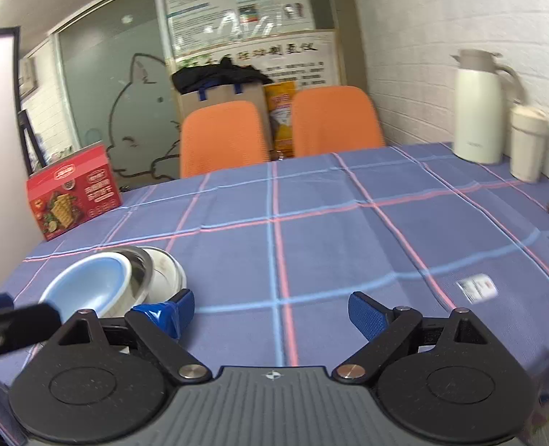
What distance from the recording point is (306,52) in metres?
1.234

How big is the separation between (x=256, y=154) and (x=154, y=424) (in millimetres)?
990

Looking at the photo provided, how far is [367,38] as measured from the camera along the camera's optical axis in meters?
1.109

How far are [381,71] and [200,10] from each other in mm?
1017

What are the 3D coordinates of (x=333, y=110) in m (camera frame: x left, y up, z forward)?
(-0.232, 0.448, 0.986)

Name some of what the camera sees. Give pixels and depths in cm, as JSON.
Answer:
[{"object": "white plate", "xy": [167, 268], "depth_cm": 25.5}, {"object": "table", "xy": [329, 227], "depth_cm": 34.1}]

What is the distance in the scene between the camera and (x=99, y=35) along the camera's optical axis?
1116mm

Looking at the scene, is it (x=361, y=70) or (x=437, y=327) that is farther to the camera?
(x=361, y=70)

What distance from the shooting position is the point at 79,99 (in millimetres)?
1312

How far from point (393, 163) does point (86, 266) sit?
21.60 inches

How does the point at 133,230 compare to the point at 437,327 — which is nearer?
the point at 437,327

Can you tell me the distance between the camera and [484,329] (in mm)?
64

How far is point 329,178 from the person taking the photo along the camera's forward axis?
484 mm

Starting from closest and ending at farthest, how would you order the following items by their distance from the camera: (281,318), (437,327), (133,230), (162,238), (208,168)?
(437,327)
(281,318)
(162,238)
(133,230)
(208,168)

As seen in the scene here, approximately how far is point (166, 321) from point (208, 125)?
1017 mm

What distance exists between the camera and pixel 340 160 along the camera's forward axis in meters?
0.564

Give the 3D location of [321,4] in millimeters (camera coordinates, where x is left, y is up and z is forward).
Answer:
(-252, 1179, 1083)

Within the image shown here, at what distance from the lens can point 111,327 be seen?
76 mm
